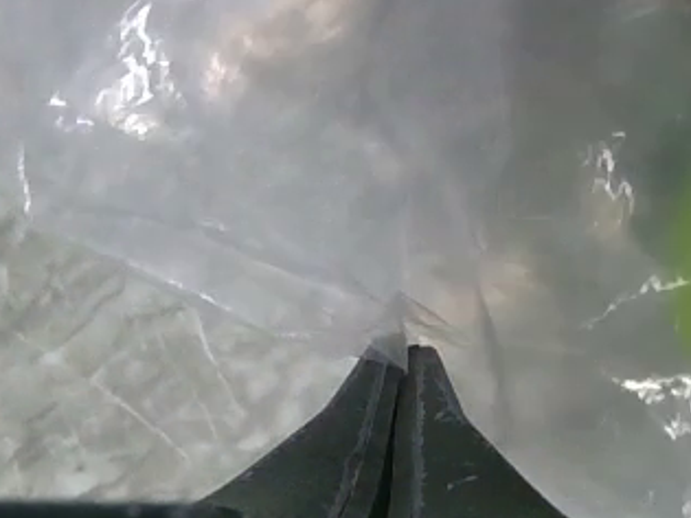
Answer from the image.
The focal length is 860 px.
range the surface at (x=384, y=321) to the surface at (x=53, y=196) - 9.1 cm
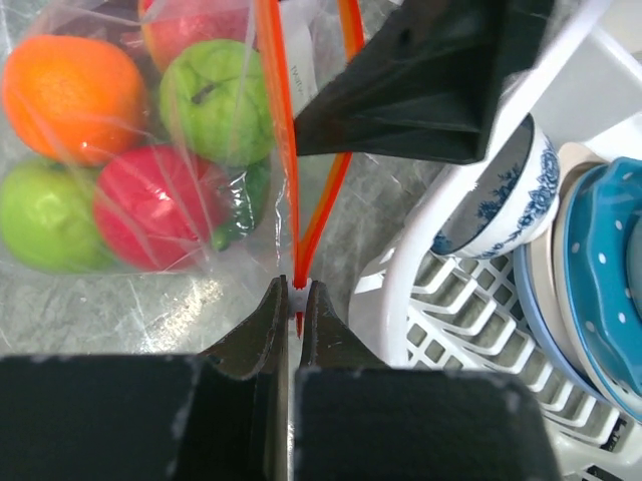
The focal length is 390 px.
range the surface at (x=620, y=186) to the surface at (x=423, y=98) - 28.0 cm
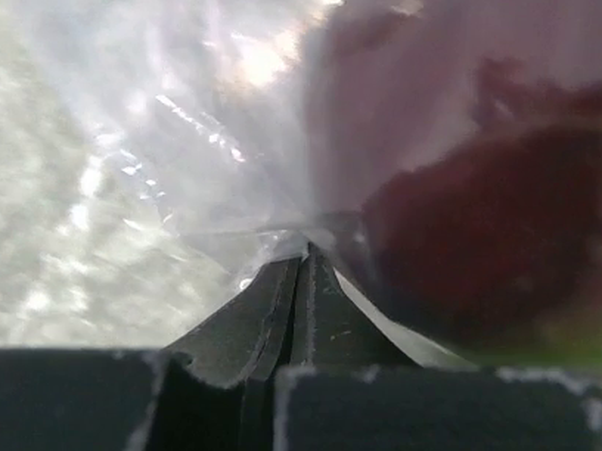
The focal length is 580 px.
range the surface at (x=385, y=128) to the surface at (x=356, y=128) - 0.7 cm
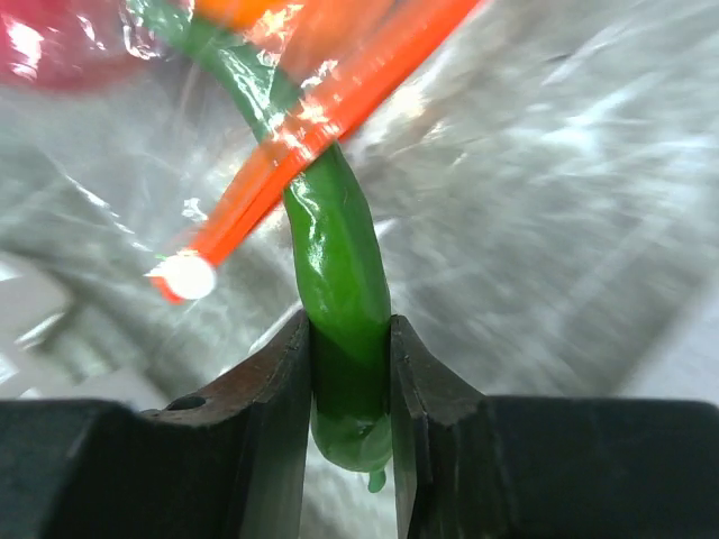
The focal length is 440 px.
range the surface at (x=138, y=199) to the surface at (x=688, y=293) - 25.2 cm
